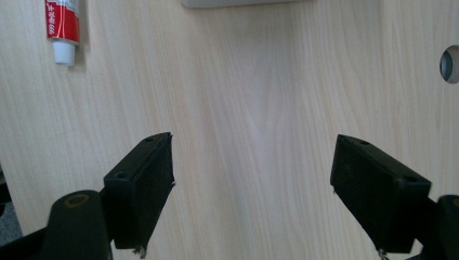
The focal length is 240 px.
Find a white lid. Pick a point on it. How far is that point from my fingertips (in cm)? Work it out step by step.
Where the fingertips would meet: at (247, 143), depth ≈ 11.2 cm
White lid: at (63, 47), depth ≈ 18.6 cm
Forward = object depth − fingertip depth = 18.6 − 11.2 = 7.4 cm
Right of the fingertips ≈ -14.1 cm
Down from the fingertips ≈ -7.2 cm
Total distance = √(forward² + right² + down²) = √(7.4² + (-14.1)² + (-7.2)²) = 17.5 cm
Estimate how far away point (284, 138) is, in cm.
26.2
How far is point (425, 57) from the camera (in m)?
0.296
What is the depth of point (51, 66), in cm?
20.1
